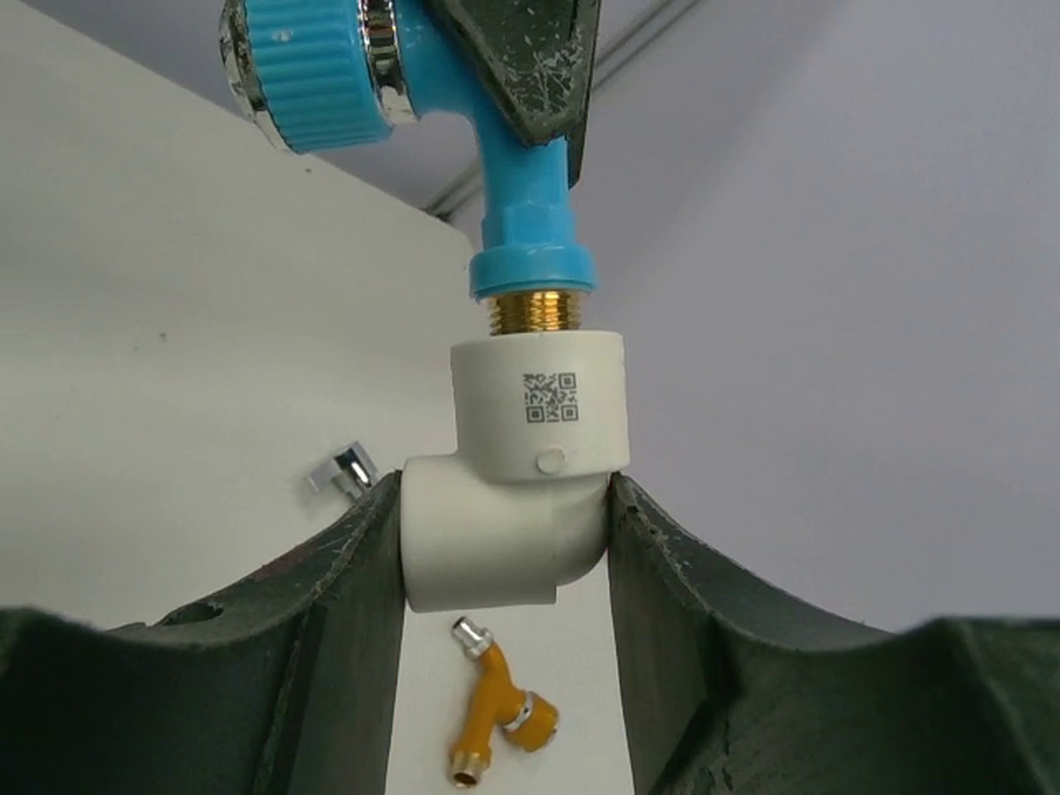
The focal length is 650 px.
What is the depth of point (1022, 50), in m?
0.60
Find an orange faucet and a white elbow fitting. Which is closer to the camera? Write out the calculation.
Orange faucet: at (527, 719), depth: about 48.1 cm
White elbow fitting: at (502, 514), depth: about 12.8 cm
Compare the depths: 12.8 < 48.1
Closer: white elbow fitting
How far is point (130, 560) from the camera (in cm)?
34.1
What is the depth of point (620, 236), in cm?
81.0
